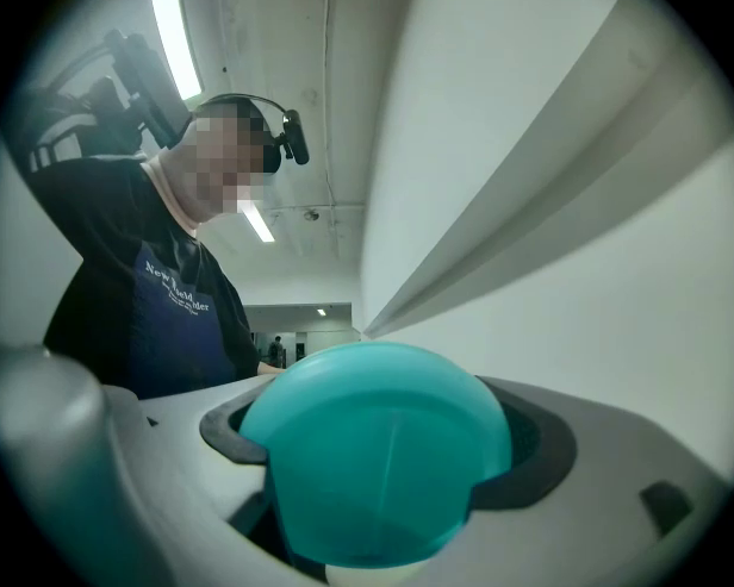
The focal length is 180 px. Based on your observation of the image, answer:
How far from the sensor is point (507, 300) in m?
0.414

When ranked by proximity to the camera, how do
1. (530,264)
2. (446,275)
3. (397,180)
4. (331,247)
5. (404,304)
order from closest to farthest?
(530,264) < (446,275) < (397,180) < (404,304) < (331,247)

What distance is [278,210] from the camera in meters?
2.402

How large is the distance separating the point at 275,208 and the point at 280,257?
1.549 m

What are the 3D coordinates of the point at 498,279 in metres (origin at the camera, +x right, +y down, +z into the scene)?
(0.378, -0.041, 0.444)

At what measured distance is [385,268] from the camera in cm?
119.2

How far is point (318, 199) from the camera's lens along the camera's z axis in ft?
8.052

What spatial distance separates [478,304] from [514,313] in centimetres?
15.0

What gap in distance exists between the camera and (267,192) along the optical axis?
2175 mm

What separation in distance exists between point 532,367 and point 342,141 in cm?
215.2

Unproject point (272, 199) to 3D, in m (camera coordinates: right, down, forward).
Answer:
(-1.404, -1.375, 2.313)

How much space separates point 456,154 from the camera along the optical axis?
1.118 feet

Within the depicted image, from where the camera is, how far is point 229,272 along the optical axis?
11.848ft

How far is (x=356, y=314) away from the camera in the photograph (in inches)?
136.99

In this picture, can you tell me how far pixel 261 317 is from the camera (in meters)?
6.672

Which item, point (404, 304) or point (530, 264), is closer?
point (530, 264)

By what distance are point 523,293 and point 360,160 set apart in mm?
2035

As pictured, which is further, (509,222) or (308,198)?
(308,198)

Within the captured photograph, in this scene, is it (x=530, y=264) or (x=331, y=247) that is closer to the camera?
(x=530, y=264)

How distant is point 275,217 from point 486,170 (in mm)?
2980

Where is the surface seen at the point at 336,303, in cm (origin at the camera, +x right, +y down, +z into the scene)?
(-60.4, 18.9, 354.8)

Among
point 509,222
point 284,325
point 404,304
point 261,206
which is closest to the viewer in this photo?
point 509,222

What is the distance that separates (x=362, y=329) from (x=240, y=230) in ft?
10.027
